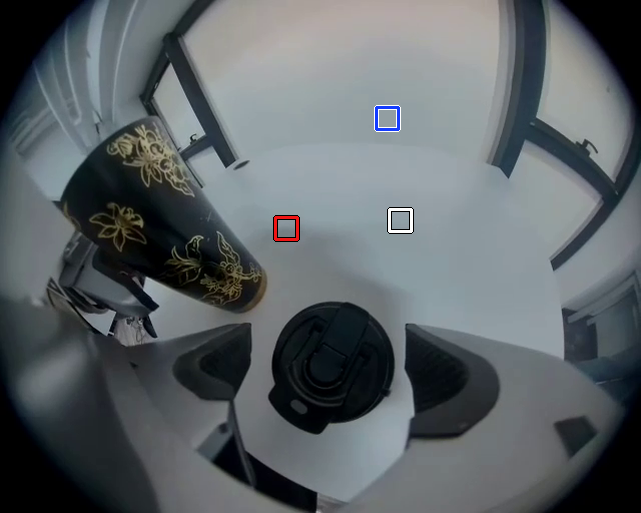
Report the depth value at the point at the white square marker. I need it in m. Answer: 0.188 m
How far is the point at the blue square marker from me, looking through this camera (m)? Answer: 0.476 m
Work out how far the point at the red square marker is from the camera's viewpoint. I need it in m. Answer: 0.223 m
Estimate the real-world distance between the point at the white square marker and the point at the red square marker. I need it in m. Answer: 0.163 m
